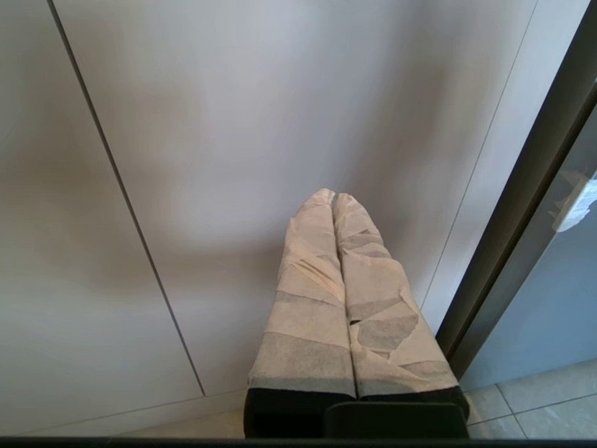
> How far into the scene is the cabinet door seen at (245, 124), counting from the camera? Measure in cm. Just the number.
41.9
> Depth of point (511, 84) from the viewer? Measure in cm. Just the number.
47.0
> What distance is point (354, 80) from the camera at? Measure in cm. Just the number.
41.5
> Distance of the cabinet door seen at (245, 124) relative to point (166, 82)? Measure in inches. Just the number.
3.4
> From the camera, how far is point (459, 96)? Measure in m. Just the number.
0.462
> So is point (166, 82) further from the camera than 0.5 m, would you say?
no
